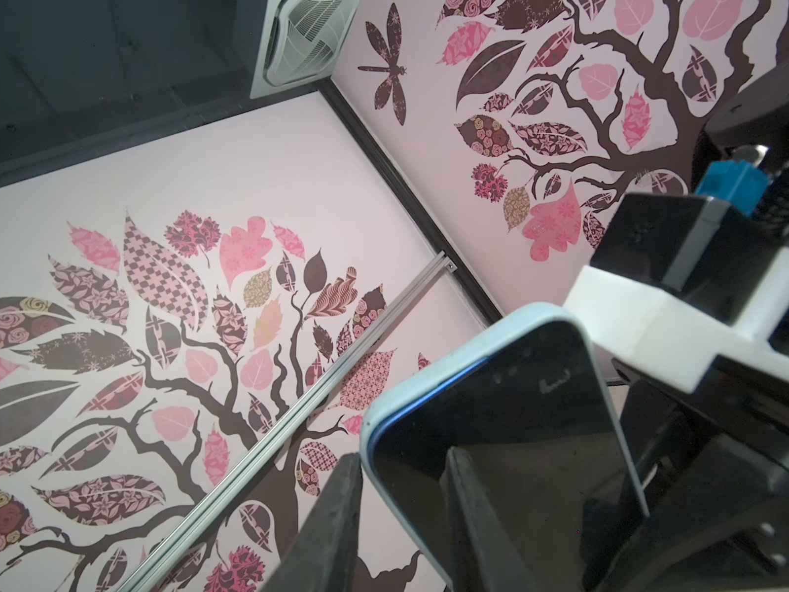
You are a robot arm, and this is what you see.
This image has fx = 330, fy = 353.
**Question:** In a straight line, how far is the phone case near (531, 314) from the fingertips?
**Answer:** Around 0.057 m to the phone case near (531, 314).

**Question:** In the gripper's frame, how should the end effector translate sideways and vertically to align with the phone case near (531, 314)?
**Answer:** It's 0.039 m to the right and 0.037 m up.

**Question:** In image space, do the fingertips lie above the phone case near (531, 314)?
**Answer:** No.

